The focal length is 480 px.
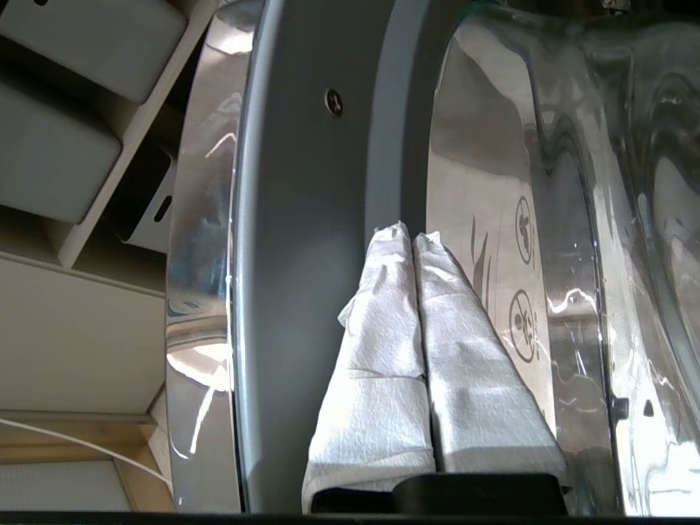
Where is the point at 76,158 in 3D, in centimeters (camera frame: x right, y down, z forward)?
(-63.5, -24.1, 112.1)

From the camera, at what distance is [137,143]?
1.160 meters

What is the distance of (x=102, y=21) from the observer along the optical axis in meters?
1.037

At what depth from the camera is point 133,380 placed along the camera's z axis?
1.469m

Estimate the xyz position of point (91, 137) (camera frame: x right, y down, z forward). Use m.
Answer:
(-0.601, -0.291, 1.124)

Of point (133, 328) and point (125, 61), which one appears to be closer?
point (125, 61)

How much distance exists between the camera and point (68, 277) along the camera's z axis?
3.967 feet

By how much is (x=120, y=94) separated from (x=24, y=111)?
0.198 meters

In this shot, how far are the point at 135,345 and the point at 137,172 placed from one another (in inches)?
20.12

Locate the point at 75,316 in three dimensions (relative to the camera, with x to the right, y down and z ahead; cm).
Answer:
(-72.3, 14.3, 126.9)

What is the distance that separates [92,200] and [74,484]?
0.784m

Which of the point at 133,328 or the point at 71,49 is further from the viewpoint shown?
the point at 133,328

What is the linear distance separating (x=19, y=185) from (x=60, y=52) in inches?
12.02

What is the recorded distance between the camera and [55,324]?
1250mm

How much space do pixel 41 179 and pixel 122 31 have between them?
37.7 centimetres

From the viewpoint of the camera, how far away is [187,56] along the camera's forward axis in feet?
3.681

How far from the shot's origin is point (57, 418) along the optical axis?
1.409 metres

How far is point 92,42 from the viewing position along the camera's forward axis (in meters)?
1.048

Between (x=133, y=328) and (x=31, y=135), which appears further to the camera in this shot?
(x=133, y=328)

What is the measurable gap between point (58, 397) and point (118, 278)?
394mm

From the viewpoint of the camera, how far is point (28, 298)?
118.4 centimetres
